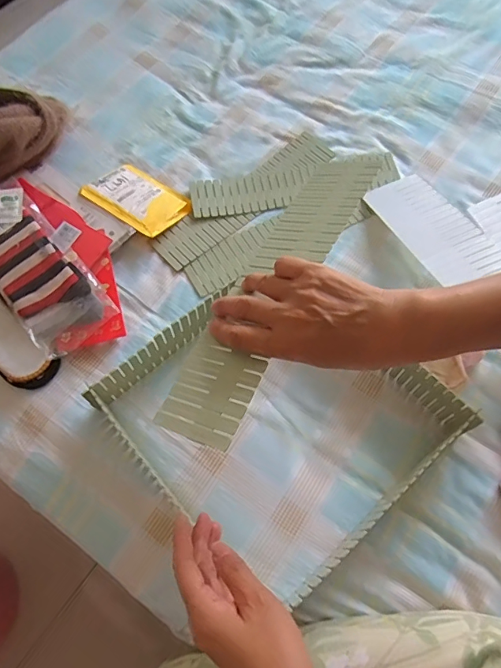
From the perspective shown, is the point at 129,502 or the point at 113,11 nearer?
the point at 129,502

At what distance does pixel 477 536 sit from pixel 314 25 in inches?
33.28

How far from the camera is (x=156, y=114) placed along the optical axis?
0.76 m

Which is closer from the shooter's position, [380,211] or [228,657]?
[228,657]

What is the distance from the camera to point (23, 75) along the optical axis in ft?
2.52

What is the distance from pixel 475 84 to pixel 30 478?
0.90 meters

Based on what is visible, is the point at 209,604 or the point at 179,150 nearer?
the point at 209,604

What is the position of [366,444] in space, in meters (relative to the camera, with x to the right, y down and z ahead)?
(0.138, 0.132, 0.555)

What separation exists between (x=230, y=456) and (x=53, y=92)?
2.127ft

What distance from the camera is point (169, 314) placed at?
62.2cm

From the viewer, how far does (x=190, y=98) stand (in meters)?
0.78

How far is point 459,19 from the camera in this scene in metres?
0.83

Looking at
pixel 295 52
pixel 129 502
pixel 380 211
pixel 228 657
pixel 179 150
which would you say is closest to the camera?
pixel 228 657

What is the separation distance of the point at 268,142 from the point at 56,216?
34.5 centimetres

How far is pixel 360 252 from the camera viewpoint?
65.3cm

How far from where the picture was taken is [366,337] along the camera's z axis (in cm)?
32.5

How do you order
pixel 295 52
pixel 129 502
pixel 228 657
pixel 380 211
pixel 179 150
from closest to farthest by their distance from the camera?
pixel 228 657 → pixel 129 502 → pixel 380 211 → pixel 179 150 → pixel 295 52

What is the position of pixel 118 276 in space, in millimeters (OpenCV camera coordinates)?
(-182, -80, 638)

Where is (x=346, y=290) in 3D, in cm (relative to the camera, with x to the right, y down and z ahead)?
(6.7, -3.0, 32.5)

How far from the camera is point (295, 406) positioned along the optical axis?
56.9 cm

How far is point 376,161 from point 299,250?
0.19 metres

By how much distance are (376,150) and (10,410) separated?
63.4 cm

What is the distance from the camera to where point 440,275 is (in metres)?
0.56
